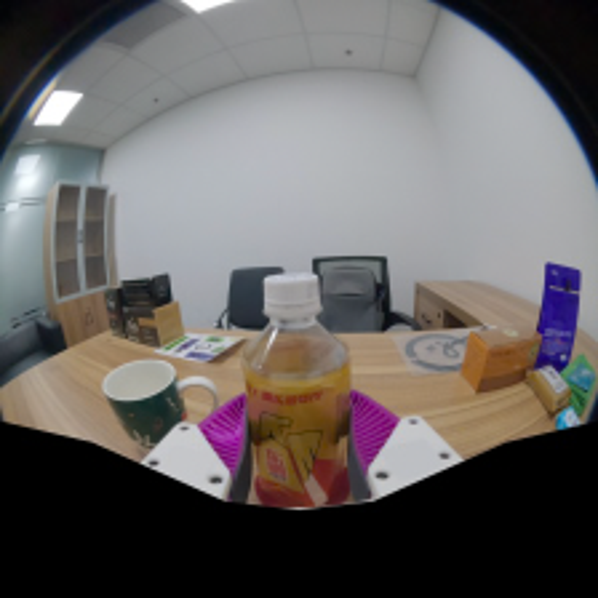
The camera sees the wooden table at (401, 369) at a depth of 353 millimetres.
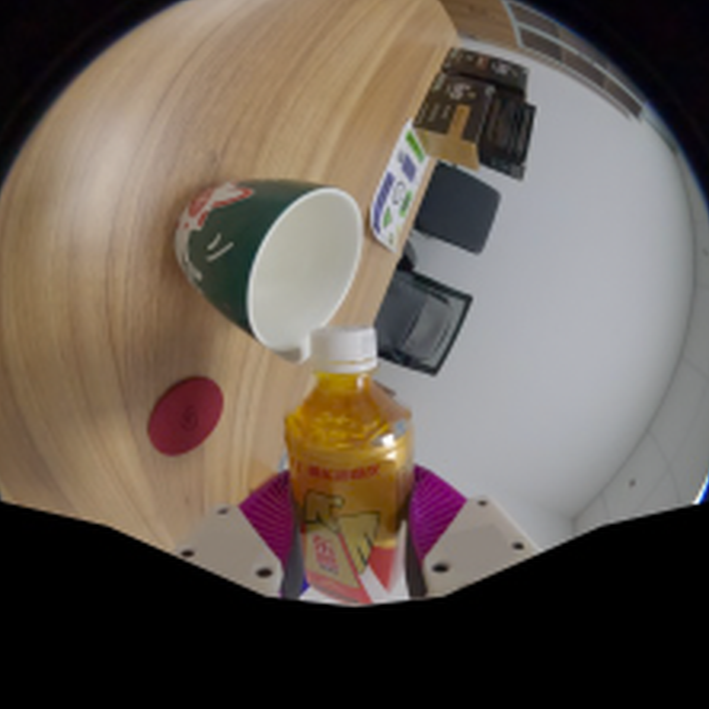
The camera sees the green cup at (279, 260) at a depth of 167 millimetres.
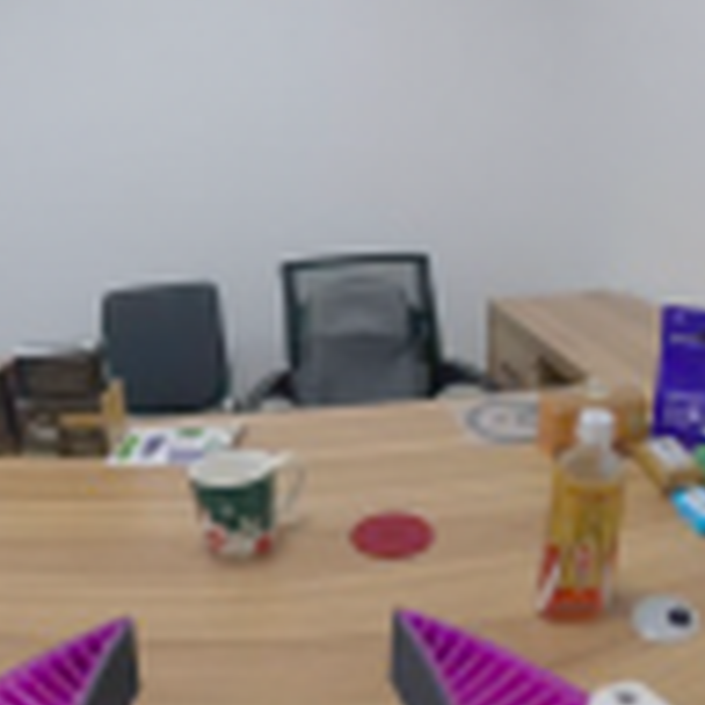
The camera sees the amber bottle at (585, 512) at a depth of 467 millimetres.
